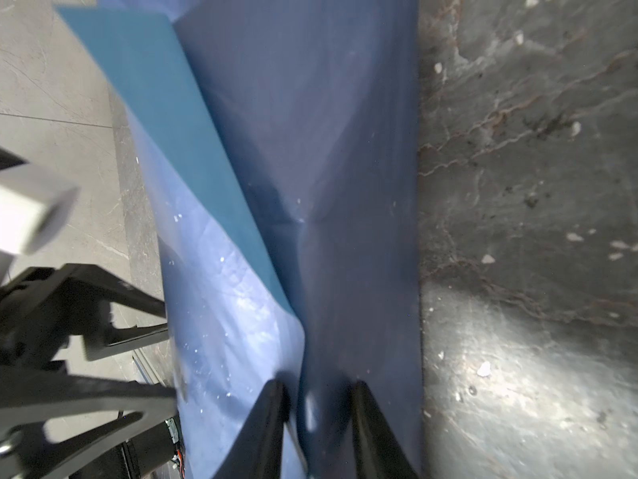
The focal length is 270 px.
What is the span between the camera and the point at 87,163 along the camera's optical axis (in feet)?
1.849

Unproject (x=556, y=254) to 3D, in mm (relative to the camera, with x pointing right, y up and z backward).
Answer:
(84, -5, -94)

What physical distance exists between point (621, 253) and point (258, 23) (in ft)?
0.402

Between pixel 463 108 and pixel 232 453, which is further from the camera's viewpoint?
pixel 463 108

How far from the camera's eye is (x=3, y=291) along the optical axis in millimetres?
149

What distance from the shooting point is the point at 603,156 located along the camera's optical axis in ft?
0.273

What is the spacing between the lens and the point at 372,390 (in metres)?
0.102

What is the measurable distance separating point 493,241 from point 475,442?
0.283ft

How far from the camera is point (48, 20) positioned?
0.495 metres

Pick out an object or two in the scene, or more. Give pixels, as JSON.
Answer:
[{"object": "paper", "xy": [344, 166]}]

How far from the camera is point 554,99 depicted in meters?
0.089

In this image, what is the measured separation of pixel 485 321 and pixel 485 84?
0.287 feet

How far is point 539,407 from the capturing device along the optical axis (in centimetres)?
10.3

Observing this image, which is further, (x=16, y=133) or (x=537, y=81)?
(x=16, y=133)

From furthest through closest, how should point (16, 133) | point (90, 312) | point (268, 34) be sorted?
point (16, 133), point (90, 312), point (268, 34)

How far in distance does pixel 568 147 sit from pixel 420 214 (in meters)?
0.054

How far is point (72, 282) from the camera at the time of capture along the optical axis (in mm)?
175

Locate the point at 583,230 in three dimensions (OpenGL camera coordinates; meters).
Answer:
(0.088, 0.003, -0.088)
